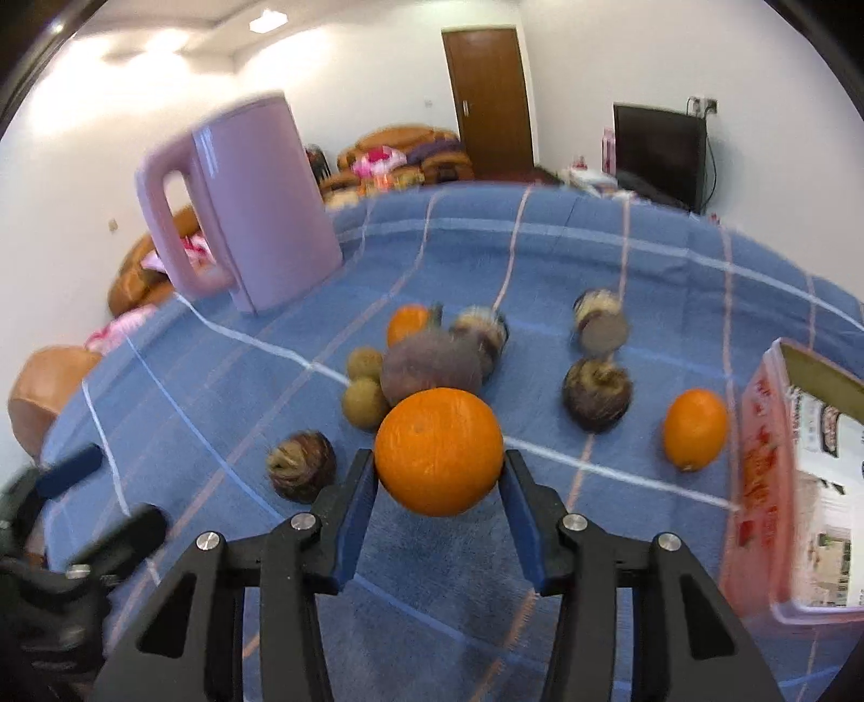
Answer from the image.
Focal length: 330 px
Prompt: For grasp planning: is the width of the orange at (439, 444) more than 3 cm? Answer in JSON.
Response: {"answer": true}

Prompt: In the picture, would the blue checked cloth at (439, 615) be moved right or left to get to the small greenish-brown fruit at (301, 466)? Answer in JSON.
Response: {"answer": "left"}

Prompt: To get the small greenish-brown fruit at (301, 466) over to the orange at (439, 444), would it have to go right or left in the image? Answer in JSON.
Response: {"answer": "right"}

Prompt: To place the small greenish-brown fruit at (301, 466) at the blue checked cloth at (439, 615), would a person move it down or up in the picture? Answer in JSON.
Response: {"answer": "down"}

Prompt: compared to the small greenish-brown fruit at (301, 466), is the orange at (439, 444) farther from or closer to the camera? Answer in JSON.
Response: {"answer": "closer"}

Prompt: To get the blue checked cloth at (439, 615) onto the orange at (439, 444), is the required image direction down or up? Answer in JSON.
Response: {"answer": "up"}

